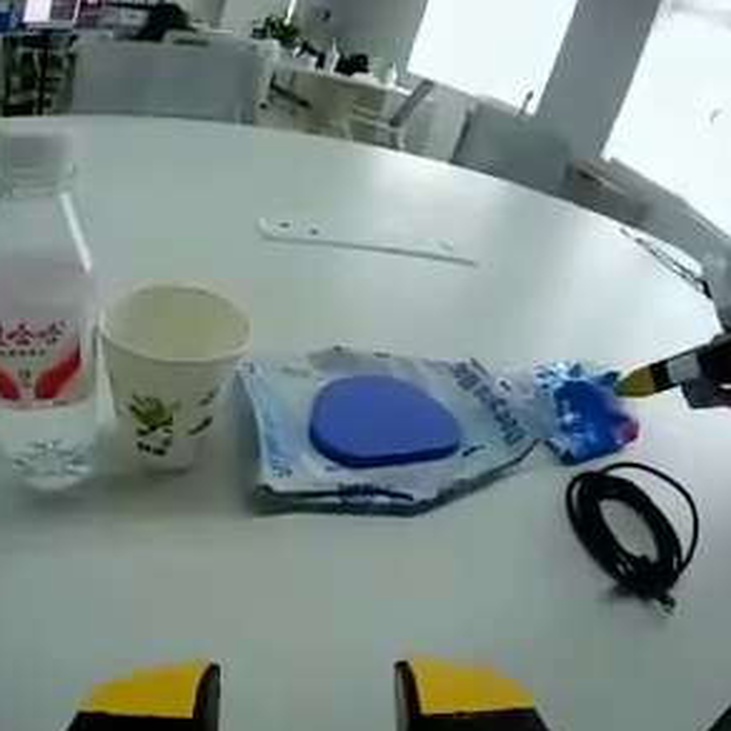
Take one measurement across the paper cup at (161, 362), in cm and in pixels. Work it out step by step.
Physical span ≈ 8.9 cm
Edge pixels: (127, 447), (191, 289)
Span in pixels = √((191 − 127)² + (447 − 289)²) = 170 px
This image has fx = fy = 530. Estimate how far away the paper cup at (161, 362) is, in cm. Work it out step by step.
Distance = focal length × physical span / span in pixels = 530 × 8.9 / 170 = 27.7 cm
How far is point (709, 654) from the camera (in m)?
0.265
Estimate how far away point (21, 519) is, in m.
0.232
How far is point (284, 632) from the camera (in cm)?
22.8
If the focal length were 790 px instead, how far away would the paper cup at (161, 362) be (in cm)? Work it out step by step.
Distance = focal length × physical span / span in pixels = 790 × 8.9 / 170 = 41.4 cm
